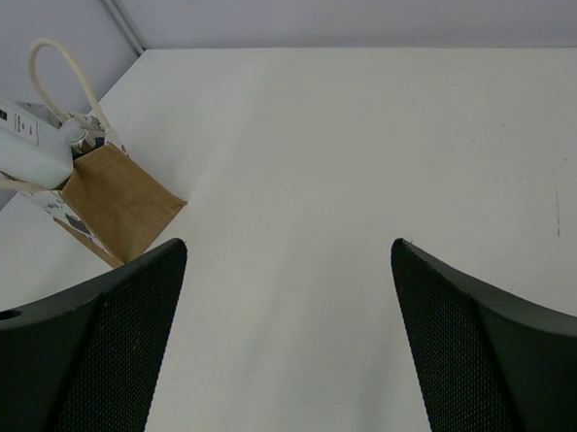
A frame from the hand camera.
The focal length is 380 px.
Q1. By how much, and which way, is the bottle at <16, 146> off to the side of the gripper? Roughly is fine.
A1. It's 0.29 m left.

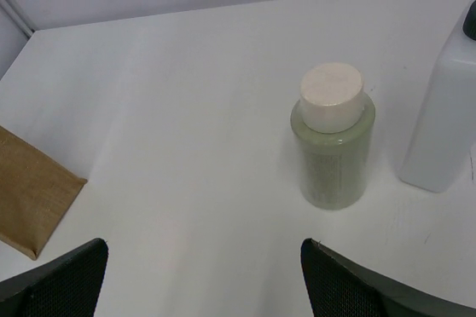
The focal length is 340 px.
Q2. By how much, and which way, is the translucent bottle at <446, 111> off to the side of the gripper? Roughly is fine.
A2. It's 0.18 m right.

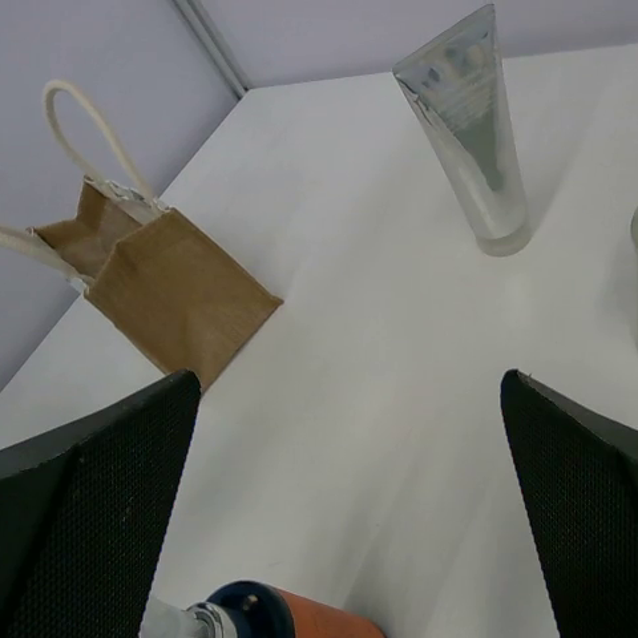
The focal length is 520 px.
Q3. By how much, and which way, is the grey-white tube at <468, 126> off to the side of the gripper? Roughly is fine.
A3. It's 0.08 m right.

